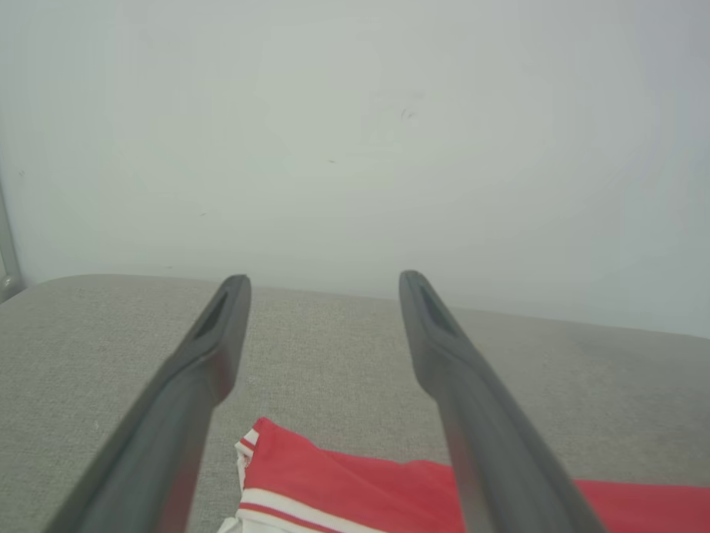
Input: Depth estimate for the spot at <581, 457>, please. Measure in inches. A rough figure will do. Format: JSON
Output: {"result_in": 13}
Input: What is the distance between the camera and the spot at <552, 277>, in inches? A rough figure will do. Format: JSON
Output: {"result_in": 29}
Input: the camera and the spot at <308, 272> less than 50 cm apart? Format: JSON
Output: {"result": false}
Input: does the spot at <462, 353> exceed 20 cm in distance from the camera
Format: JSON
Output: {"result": false}
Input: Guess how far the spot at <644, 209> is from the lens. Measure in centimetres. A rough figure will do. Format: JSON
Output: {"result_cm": 70}
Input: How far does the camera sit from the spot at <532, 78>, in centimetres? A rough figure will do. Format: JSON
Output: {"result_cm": 59}
